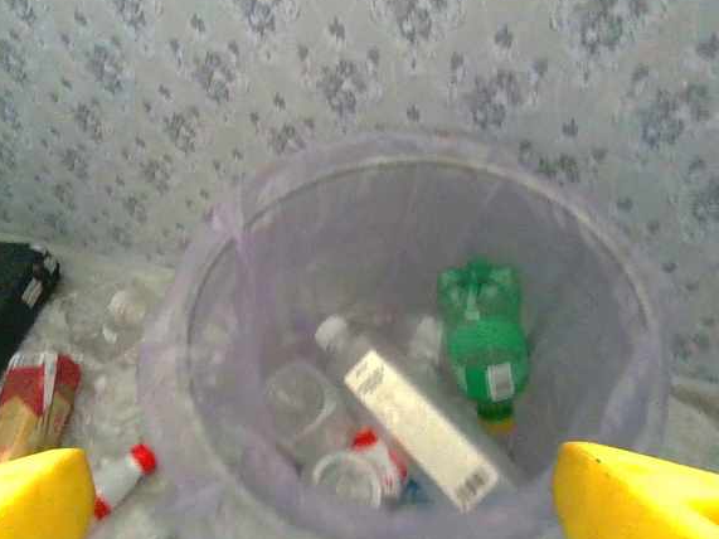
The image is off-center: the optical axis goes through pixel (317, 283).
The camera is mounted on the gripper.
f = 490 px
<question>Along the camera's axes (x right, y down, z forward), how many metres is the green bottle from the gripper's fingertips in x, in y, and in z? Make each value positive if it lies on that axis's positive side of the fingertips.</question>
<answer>0.117, -0.027, 0.262</answer>
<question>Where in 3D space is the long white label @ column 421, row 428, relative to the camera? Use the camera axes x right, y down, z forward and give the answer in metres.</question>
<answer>0.074, 0.104, 0.351</answer>
